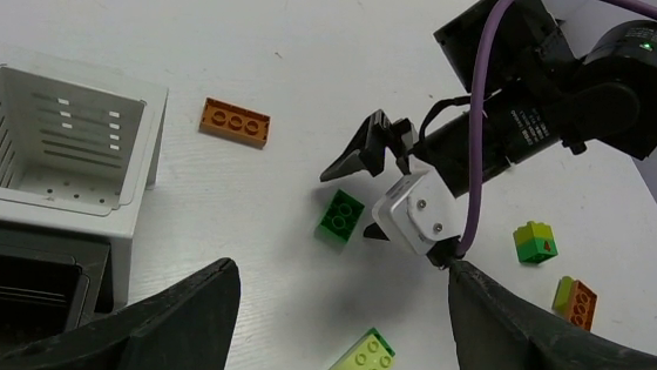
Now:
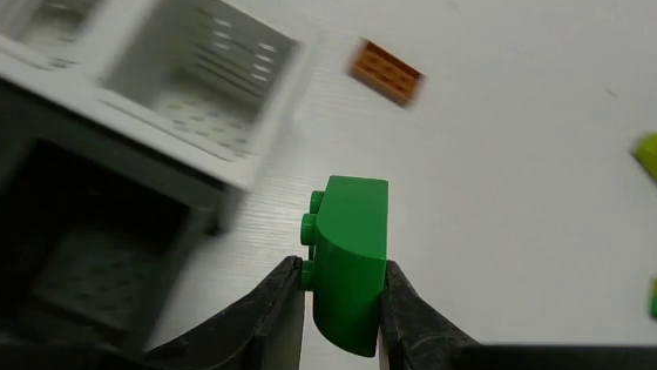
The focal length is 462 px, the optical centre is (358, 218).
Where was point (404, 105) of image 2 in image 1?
[260, 146]
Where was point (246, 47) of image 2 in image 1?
[96, 120]
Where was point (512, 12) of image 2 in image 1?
[329, 50]
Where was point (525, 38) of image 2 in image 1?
[347, 68]
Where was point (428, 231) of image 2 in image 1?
[316, 248]
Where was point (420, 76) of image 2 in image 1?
[267, 118]
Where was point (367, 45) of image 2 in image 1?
[211, 102]
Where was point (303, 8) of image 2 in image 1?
[141, 85]
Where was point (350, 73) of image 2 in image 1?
[202, 131]
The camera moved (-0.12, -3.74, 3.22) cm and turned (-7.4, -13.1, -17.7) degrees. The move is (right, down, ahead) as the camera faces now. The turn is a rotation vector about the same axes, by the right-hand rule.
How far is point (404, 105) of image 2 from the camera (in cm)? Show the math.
Match in image 1: (260, 146)
Lens distortion: small
With the camera's turn undone = (260, 146) rotated by (7.4, 13.1, 17.7) degrees = (400, 75)
Parallax in y = 75 − 105 = -30 px
Pixels from centre = 75 − 218 = -143 px
Depth = (focal length × move down − pixels from centre × move ahead) ÷ parallax = (462 × (-3.74) − (-143) × 3.22) ÷ (-30) = (-1727.88 − (-460.46)) ÷ (-30) = -1267.42 ÷ (-30) = 42.2 cm
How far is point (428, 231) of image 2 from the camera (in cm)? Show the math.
Match in image 1: (316, 248)
Lens distortion: small
With the camera's turn undone = (316, 248) rotated by (7.4, 13.1, 17.7) degrees = (423, 191)
Parallax in y = 191 − 231 = -40 px
Pixels from centre = 191 − 218 = -27 px
Depth = (focal length × move down − pixels from centre × move ahead) ÷ parallax = (462 × (-3.74) − (-27) × 3.22) ÷ (-40) = (-1727.88 − (-86.94)) ÷ (-40) = -1640.94 ÷ (-40) = 41.0 cm
